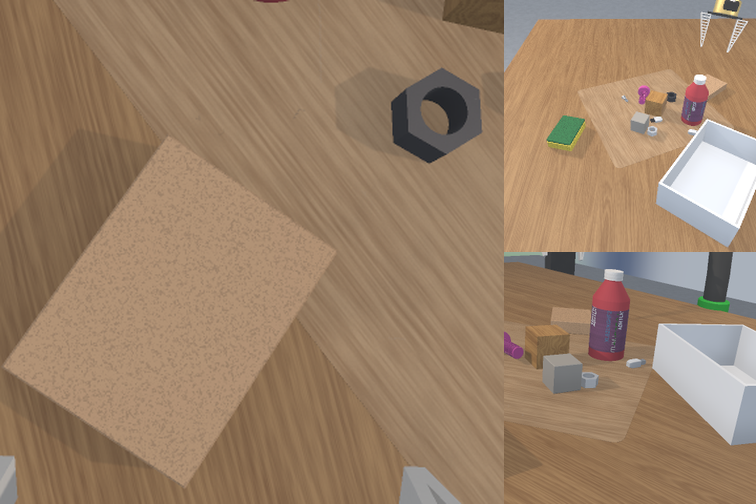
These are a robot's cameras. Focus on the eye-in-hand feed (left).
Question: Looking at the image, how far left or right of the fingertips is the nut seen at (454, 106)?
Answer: right 10.3 cm

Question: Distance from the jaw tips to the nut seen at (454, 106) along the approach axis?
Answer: 16.8 cm

